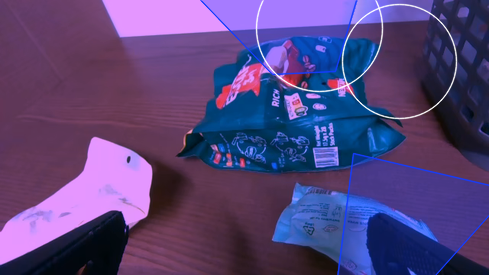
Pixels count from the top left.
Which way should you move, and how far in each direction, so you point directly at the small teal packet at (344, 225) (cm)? 7.4 right / 6.8 down
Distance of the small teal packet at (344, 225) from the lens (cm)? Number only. 18.4
